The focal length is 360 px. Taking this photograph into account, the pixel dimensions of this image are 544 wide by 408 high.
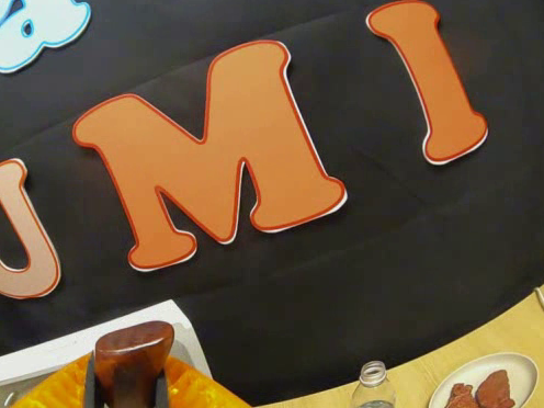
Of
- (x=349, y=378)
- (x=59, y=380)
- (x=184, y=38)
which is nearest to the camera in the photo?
(x=59, y=380)

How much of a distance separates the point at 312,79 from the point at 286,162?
146mm

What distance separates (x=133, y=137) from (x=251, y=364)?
513mm

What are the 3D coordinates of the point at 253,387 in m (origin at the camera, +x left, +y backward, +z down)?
(-0.002, -0.634, 0.416)

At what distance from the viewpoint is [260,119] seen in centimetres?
49.7

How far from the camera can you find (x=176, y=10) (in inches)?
18.03

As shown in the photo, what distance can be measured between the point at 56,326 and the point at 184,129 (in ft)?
1.694

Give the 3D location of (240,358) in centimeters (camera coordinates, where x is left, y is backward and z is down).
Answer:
(3.4, -61.0, 32.5)

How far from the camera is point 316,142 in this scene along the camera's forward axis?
518 millimetres

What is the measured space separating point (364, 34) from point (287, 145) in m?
0.246

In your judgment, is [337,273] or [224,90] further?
[337,273]

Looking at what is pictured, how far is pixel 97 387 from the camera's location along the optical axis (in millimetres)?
97

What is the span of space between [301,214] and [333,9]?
1.206 ft

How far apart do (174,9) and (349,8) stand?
28.3cm

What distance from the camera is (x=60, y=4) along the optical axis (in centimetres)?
43.6

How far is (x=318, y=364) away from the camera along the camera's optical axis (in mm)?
636

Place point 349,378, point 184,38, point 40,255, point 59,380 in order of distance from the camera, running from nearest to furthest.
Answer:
point 59,380 < point 184,38 < point 40,255 < point 349,378

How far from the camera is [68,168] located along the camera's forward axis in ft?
1.637

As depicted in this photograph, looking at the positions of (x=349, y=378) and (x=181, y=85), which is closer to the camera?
(x=181, y=85)

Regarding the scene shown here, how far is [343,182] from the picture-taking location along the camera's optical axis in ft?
1.762

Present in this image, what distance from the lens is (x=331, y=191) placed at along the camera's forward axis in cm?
53.4

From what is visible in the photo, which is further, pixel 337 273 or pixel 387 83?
pixel 337 273

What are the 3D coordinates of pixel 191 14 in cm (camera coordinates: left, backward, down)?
(9.4, -46.1, -32.8)
